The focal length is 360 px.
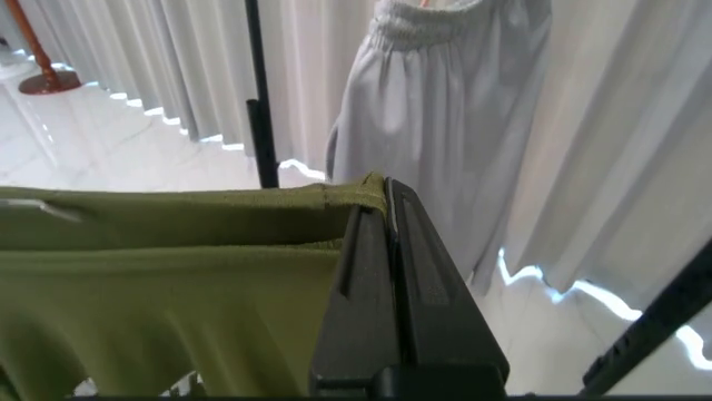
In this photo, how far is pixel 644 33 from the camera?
0.817m

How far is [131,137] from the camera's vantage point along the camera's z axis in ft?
6.735

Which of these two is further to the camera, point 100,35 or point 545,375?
point 100,35

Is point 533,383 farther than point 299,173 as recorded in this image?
No

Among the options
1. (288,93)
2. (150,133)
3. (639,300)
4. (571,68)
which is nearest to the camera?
(571,68)

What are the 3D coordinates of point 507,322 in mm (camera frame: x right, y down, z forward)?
(500, 394, 1175)

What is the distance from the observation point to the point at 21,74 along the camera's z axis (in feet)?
8.885

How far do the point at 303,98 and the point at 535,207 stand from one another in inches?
38.46

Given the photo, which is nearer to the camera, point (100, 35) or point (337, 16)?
point (337, 16)

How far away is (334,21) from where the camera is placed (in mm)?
1225

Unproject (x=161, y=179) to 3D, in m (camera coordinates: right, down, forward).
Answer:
(-0.928, -0.103, 1.739)

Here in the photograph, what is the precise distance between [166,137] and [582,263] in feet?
6.852

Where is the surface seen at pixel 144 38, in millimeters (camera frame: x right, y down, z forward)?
(-1096, -848, 1870)

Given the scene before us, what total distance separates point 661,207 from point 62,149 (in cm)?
262.4

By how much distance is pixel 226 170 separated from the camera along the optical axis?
5.898 ft

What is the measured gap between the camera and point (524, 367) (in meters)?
1.064

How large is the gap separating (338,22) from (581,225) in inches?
40.17

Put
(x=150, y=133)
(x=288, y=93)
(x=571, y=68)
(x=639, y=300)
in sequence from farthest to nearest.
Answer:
1. (x=150, y=133)
2. (x=288, y=93)
3. (x=639, y=300)
4. (x=571, y=68)

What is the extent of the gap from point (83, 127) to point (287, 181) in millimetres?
1415

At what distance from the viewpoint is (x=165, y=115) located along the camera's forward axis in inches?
87.04

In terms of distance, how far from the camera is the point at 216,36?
1.552 metres

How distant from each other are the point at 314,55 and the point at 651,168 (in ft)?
3.654

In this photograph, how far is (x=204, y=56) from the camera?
1.677 m
